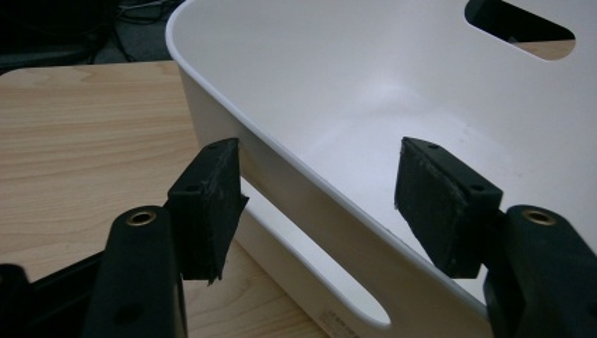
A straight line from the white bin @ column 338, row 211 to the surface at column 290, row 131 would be 169 mm long.
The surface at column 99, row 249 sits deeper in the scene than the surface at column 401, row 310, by 110 mm.
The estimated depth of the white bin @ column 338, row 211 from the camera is 92 mm.
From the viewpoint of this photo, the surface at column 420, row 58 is 308 mm away.
